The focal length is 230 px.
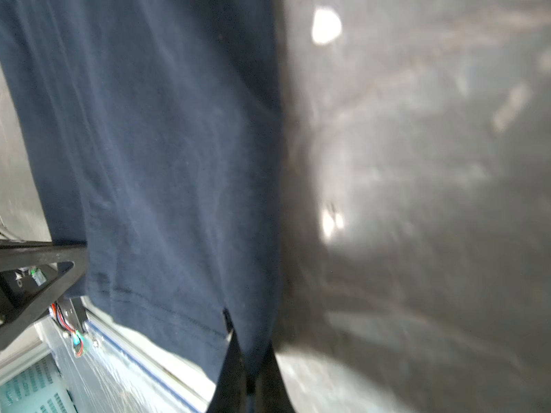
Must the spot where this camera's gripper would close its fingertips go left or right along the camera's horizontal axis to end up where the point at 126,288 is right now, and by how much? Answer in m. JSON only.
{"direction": "left", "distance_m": 0.090}

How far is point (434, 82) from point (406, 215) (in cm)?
3.2

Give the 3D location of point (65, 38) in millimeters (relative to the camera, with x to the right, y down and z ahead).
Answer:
(-98, -73, 98)

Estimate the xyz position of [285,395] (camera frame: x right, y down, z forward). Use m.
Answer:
(0.003, 0.052, 0.068)

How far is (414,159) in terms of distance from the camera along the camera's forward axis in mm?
64

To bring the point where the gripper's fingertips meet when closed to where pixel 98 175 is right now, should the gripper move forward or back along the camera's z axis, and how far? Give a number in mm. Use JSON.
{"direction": "forward", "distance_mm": 30}

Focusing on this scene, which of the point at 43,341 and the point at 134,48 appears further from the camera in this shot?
the point at 43,341

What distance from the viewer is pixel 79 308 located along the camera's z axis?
0.847 ft

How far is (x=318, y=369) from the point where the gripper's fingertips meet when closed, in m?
0.04

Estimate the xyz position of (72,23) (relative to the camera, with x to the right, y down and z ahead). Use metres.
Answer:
(-0.087, -0.074, 0.091)

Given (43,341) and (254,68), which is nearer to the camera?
(254,68)

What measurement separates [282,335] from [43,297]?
17.7 centimetres

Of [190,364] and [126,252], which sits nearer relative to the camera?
[126,252]

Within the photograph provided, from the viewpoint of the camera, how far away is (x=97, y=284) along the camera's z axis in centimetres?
16.4

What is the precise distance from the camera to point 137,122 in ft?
0.29

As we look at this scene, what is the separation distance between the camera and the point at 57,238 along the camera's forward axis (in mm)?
164

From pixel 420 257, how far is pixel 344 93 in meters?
0.05

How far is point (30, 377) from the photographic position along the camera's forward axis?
474mm

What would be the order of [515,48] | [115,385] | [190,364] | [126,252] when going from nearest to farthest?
1. [515,48]
2. [126,252]
3. [190,364]
4. [115,385]

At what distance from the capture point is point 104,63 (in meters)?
0.09

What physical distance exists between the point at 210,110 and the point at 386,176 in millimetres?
56

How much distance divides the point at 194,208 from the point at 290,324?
0.06 metres

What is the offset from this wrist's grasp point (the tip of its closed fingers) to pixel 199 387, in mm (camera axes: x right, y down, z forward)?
(-45, 73, 70)

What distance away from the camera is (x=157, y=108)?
81 mm

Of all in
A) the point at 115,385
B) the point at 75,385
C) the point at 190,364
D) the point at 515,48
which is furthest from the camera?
the point at 75,385

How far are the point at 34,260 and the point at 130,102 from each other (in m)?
0.14

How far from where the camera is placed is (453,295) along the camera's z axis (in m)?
0.07
